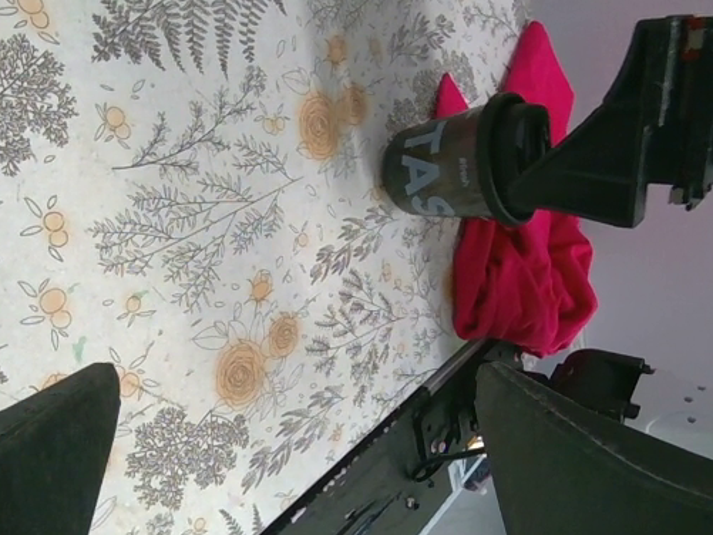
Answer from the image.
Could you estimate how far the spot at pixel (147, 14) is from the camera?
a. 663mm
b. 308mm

b. 308mm

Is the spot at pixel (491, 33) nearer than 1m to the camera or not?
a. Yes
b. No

a. Yes

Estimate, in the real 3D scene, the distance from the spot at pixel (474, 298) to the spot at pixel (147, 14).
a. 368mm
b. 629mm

a. 368mm

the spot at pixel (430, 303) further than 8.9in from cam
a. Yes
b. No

a. Yes

